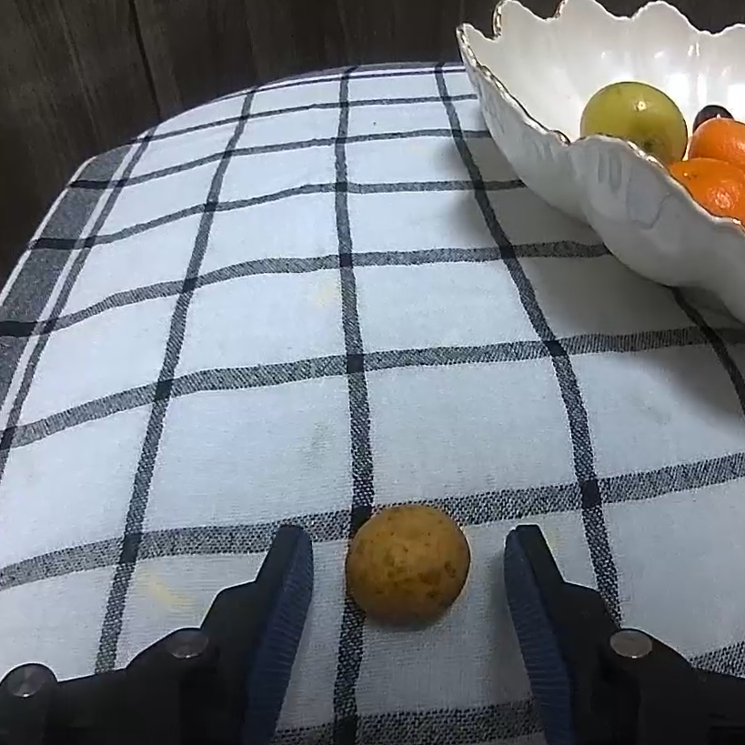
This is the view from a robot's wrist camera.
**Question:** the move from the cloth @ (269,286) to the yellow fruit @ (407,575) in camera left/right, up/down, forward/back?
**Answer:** 4.9 cm right / 7.5 cm down / 8.6 cm back

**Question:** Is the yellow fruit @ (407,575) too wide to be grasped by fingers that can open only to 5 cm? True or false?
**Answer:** False

